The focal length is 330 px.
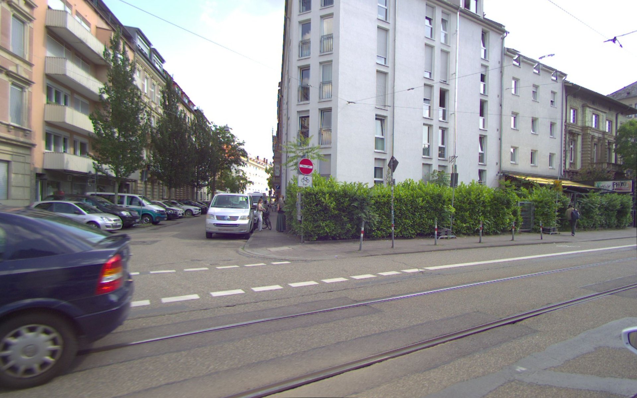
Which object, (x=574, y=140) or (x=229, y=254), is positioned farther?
(x=574, y=140)

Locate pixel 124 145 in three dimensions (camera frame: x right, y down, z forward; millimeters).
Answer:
(-11968, -3254, 19913)

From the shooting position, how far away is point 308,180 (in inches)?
479

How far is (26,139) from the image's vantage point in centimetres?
1833

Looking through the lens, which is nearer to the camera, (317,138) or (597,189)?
(317,138)

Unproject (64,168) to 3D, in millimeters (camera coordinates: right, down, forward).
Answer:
(-16243, -2025, 20712)

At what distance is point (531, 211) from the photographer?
19401 mm

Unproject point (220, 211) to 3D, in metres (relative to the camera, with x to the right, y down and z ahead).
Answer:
(-4.14, 0.41, 13.48)

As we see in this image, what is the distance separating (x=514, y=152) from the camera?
2890 centimetres

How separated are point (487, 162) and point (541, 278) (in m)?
22.8

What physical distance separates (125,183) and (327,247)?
29081 mm

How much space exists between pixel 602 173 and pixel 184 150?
38177 millimetres

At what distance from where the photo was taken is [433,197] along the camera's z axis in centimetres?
1497

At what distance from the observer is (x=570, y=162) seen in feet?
113

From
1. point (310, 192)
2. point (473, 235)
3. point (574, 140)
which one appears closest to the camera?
point (310, 192)

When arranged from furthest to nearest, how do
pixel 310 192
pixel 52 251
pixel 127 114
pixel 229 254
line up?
pixel 127 114 → pixel 310 192 → pixel 229 254 → pixel 52 251

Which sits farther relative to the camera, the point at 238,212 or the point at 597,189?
the point at 597,189

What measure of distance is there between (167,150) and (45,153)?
978 cm

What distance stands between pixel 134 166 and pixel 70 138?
22.7 ft

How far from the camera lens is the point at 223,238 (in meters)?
13.2

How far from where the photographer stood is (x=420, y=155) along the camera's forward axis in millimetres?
22806

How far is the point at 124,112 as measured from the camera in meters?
19.8

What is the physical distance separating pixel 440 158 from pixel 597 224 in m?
12.4
